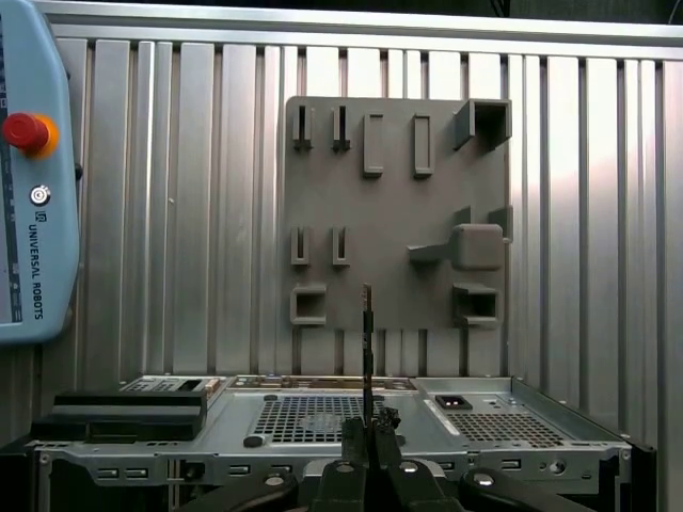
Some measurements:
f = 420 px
I want to know how far the spot at 223,310 is from the teach pendant at pixel 32,213. A rough figure will do.
Answer: Approximately 7 inches
From the camera, how far is the teach pendant at pixel 32,213? A rough figure will do.
Answer: Approximately 14 inches
What distance is there between the spot at 156,109 and the spot at 528,114? A rough figure will do.
Answer: Approximately 14 inches
Report the point-to-point distance between the spot at 527,127 and the spot at 331,374. A rough figure will do.
Answer: Approximately 12 inches
I need to know if the spot at 612,381 is closer than 40 inches to the camera.
Answer: Yes
